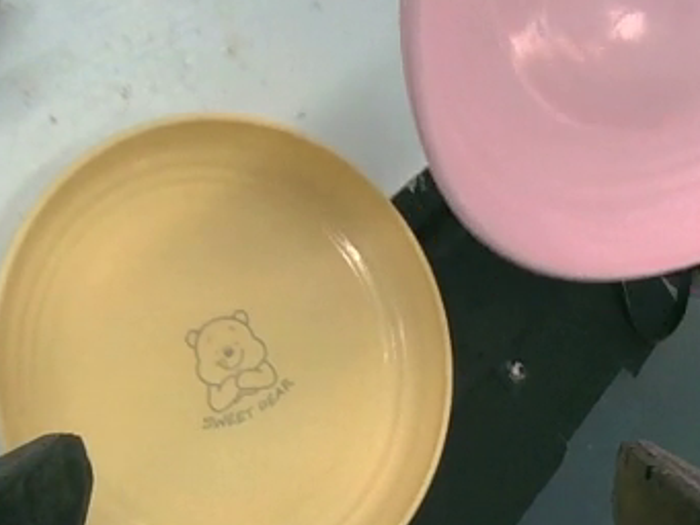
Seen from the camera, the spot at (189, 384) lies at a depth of 0.36 meters.
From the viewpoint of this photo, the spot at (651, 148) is 0.23 meters away.
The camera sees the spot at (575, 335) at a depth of 0.49 meters.
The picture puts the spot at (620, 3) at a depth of 0.21 meters.
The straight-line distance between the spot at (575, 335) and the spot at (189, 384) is 0.23 meters.
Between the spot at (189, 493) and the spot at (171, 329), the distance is 0.07 meters.
